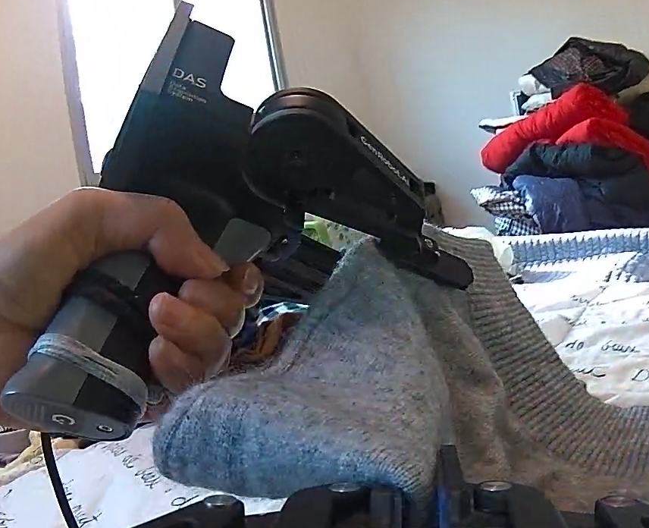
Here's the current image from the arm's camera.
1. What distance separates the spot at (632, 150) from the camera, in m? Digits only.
1.62
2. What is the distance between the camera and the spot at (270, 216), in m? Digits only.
0.27
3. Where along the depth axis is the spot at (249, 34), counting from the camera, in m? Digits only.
2.69
